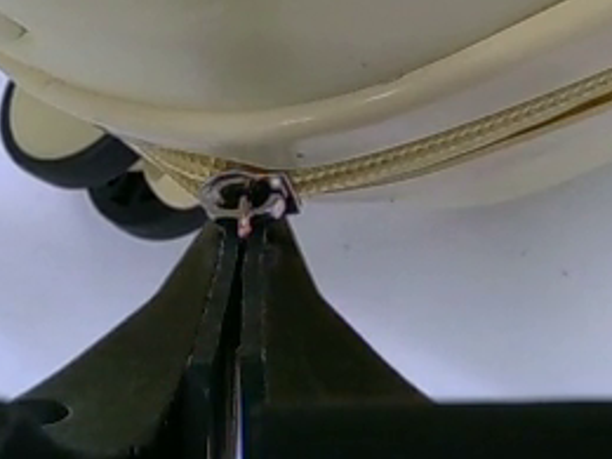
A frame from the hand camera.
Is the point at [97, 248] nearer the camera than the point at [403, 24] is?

nope

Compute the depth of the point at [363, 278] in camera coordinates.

about 0.259 metres

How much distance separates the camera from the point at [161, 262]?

about 0.291 metres

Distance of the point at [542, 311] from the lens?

about 0.242 metres

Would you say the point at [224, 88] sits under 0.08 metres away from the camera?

nope

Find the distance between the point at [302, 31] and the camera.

about 0.101 metres

